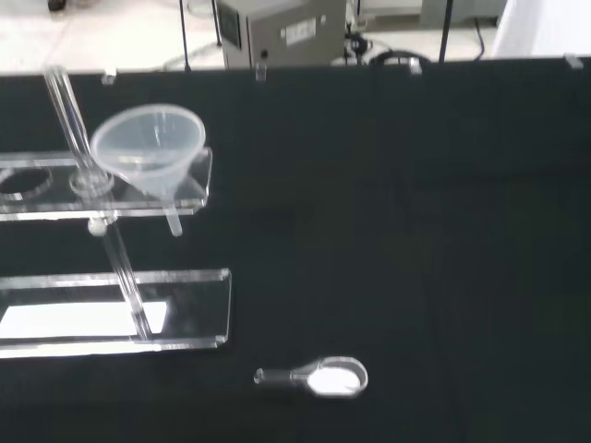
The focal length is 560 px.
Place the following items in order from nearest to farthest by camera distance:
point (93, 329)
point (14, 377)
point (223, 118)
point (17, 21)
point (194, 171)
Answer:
point (194, 171) → point (14, 377) → point (93, 329) → point (223, 118) → point (17, 21)

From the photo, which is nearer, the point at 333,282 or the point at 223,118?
the point at 333,282

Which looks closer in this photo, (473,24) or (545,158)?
(545,158)

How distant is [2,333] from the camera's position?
58.8 centimetres

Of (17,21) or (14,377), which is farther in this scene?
(17,21)

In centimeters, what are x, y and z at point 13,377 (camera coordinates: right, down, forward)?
(-27.6, 15.0, 55.2)

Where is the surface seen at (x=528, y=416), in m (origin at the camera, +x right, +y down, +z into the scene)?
(0.209, 0.177, 0.517)

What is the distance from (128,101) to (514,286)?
64.6 cm

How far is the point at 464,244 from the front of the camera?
2.217 ft

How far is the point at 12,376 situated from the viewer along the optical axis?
1.810 feet

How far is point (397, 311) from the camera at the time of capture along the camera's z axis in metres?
0.60

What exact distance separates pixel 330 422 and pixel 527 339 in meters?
0.22

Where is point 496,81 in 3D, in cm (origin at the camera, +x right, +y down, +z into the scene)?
(33.1, -23.6, 95.0)

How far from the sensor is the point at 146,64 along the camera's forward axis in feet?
7.85

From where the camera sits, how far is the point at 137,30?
2628mm

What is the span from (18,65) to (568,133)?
7.458ft

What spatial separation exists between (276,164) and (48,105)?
1.310 feet

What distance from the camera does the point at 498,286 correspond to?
0.63 metres

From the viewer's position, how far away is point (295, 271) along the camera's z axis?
25.38 inches

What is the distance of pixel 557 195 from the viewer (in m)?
0.74

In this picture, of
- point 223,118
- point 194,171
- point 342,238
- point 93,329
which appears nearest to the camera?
point 194,171

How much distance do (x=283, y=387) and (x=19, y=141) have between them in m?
0.57

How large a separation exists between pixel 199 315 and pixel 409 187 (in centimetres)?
33.0
